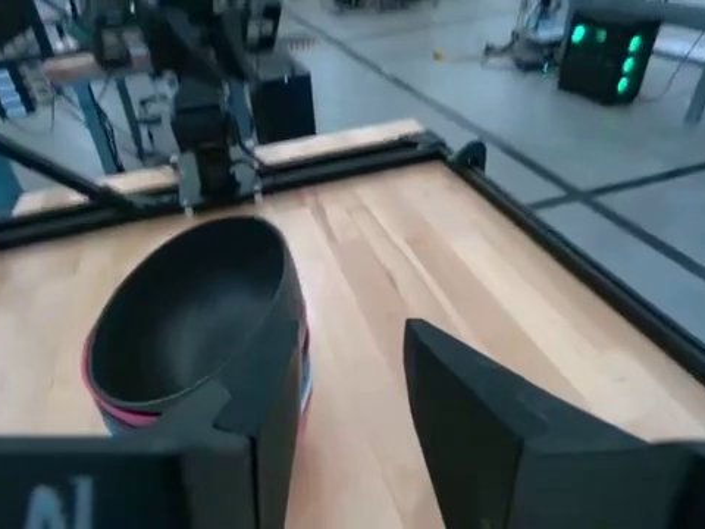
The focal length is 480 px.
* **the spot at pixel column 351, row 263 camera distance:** 0.597 meters
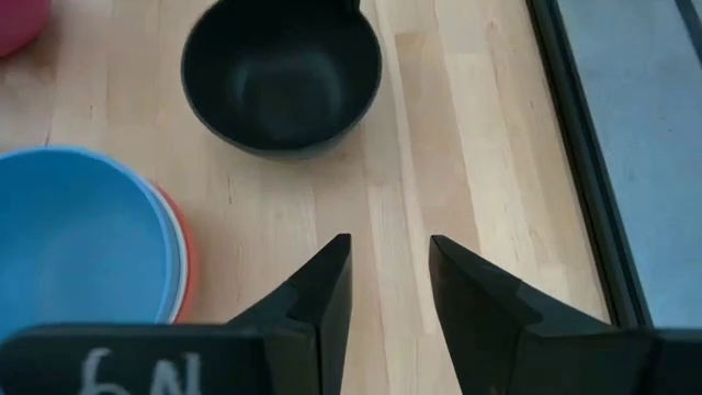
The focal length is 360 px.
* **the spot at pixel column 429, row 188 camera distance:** 0.324 meters
